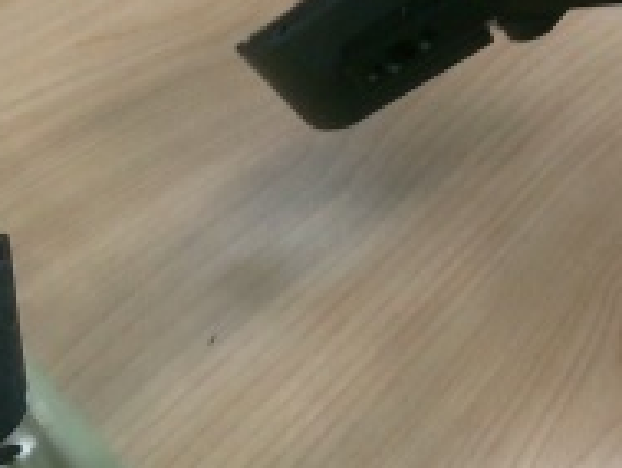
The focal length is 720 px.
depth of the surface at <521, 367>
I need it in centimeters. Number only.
22.6
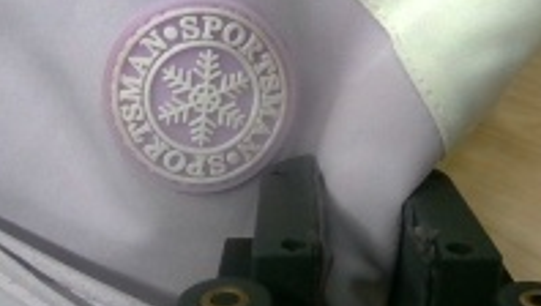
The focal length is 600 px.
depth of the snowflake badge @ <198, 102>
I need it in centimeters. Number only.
9.2
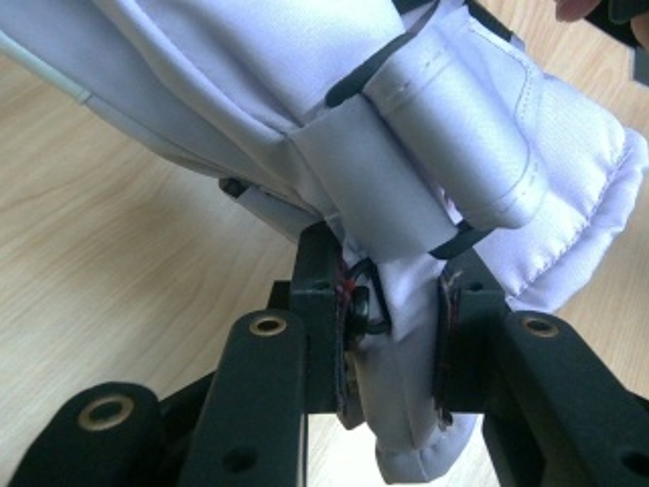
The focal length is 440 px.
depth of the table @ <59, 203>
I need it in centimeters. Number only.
22.0
